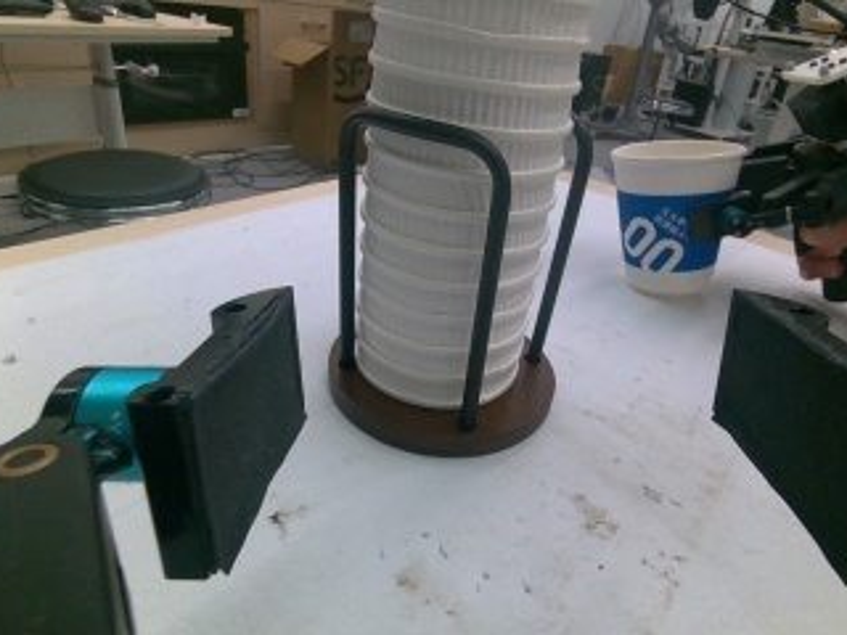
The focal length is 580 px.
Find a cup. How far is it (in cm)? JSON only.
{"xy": [673, 175], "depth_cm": 35.2}
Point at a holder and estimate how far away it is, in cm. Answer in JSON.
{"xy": [424, 429], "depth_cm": 23.4}
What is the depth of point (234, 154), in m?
2.61
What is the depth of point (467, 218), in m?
0.20
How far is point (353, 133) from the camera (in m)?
0.21
